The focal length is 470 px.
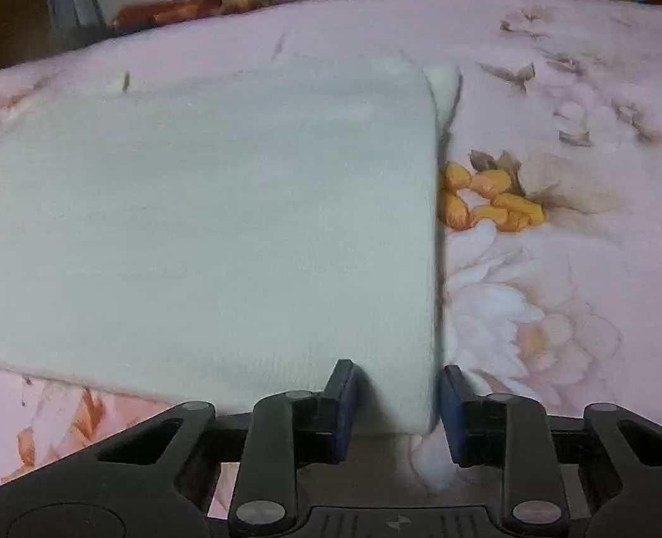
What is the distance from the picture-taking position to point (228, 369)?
0.17 m

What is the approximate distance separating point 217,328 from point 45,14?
225.8 centimetres

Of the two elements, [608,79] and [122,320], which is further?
[608,79]

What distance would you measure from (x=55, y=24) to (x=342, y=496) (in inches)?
85.68

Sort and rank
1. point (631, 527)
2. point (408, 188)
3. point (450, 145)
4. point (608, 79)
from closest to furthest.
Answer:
point (631, 527) → point (408, 188) → point (450, 145) → point (608, 79)

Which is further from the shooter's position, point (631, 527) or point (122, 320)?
point (122, 320)

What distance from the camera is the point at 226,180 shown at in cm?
25.1

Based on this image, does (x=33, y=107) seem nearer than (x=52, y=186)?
No

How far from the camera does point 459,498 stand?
0.12m

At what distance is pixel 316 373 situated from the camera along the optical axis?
16.1cm

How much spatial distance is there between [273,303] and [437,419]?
79 mm

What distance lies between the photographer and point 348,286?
187mm

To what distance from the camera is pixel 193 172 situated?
26.2 cm

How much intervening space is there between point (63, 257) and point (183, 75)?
0.22 m

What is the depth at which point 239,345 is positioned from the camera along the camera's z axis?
0.17 metres

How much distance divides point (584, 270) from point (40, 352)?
9.51 inches

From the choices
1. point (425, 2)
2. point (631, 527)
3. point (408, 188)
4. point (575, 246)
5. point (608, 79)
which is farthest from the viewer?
point (425, 2)

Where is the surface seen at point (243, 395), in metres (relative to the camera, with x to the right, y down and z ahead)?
(-0.031, 0.044, 0.158)

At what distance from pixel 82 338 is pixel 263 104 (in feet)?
0.65

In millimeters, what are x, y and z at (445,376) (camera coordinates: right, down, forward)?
(35, 33, 140)

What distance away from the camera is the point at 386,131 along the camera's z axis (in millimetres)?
264

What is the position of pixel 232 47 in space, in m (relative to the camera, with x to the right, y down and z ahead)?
(-0.100, -0.209, 0.409)

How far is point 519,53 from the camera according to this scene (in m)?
0.34
